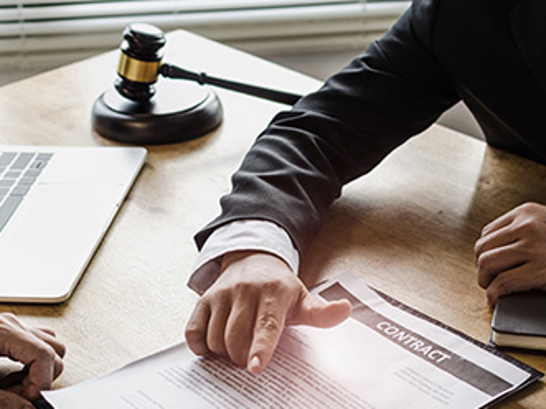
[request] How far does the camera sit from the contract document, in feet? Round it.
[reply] 4
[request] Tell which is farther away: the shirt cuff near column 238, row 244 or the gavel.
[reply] gavel
